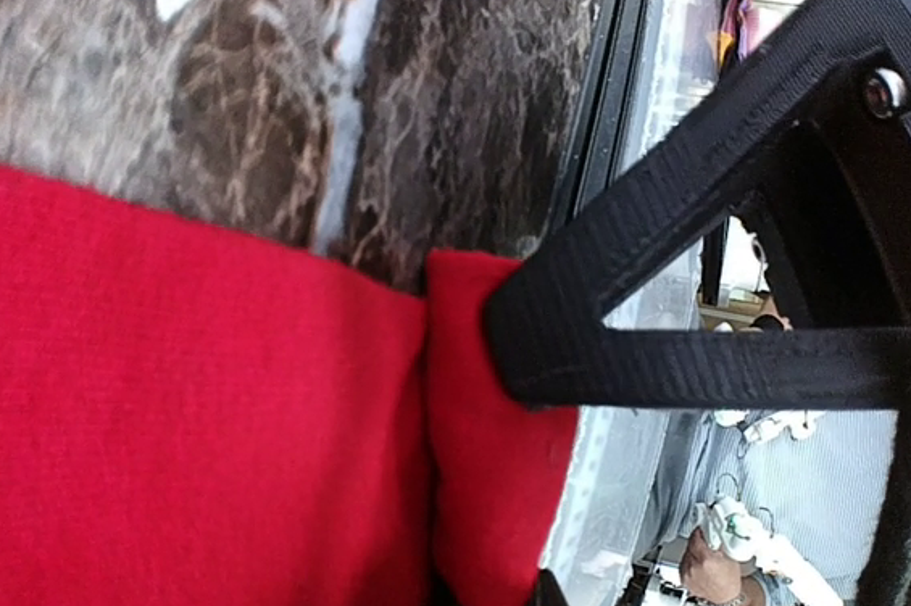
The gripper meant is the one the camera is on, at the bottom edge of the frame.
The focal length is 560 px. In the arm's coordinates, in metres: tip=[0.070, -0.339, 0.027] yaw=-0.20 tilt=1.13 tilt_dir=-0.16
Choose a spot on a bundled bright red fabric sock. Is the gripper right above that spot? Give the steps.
Bundled bright red fabric sock: pixel (237, 455)
Where the gripper would land: (462, 576)
Gap right in the picture ≈ -0.035 m
Gap up in the picture ≈ 0.050 m
Picture right, in the arm's axes = (cos(yaw), sin(yaw)) = (cos(-0.20), sin(-0.20)) = (0.980, -0.199)
Picture up, in the arm's axes = (-sin(yaw), cos(yaw)) = (0.199, 0.980)
Move = gap right × picture right + gap up × picture up = -0.035 × (0.980, -0.199) + 0.050 × (0.199, 0.980) = (-0.024, 0.056) m
Goal = tip + move = (0.070, -0.339) + (-0.024, 0.056) = (0.046, -0.283) m
Length of the move = √((-0.024)² + 0.056²) = 0.061 m
Lined up (within 0.02 m)? 0.061 ≥ 0.02, so no
